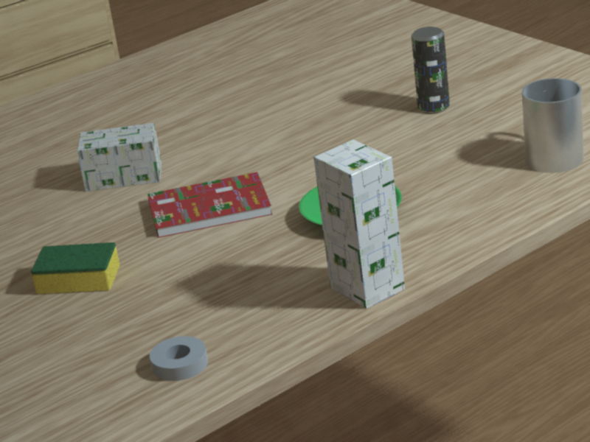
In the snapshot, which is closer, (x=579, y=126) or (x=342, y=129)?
(x=579, y=126)

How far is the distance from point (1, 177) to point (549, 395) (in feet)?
4.383

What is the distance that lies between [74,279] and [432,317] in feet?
5.137

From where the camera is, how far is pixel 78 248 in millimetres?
2073

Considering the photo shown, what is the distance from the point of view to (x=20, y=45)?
3.327 metres

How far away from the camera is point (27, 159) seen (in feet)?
8.014

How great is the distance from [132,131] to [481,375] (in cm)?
123.0

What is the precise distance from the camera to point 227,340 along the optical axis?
1891mm

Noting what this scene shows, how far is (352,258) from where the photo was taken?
1.898 meters

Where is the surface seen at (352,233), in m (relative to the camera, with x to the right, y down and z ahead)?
(0.073, 0.015, 1.872)

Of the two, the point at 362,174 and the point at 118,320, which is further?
the point at 118,320

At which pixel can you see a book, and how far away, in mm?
(209,204), 2192 mm

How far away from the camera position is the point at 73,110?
2.599 m

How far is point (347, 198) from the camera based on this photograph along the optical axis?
1.850 meters

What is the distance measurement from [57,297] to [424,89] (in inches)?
28.18

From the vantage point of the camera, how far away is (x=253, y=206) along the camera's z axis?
216.9cm

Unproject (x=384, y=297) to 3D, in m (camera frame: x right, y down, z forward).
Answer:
(0.117, 0.100, 1.930)

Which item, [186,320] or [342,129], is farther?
[342,129]

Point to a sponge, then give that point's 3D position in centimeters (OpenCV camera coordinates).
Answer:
[75, 268], at (-30.0, 6.5, 202.4)
